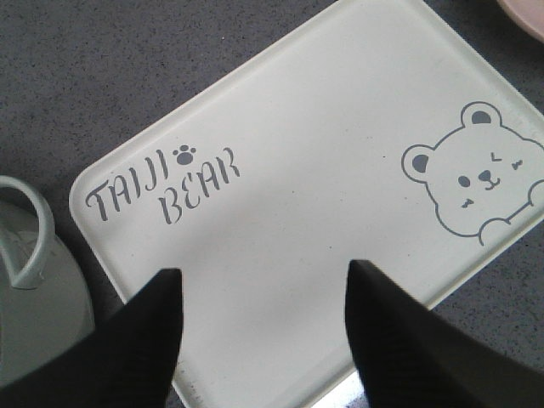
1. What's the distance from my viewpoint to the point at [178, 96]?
Approx. 40.8 cm.
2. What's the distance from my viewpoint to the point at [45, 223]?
Approx. 25.4 cm.
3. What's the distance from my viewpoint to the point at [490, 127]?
Approx. 37.2 cm.
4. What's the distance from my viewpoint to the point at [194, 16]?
Approx. 43.6 cm.
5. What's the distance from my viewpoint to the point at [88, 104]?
Approx. 41.3 cm.
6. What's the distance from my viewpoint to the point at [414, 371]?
Approx. 7.5 cm.
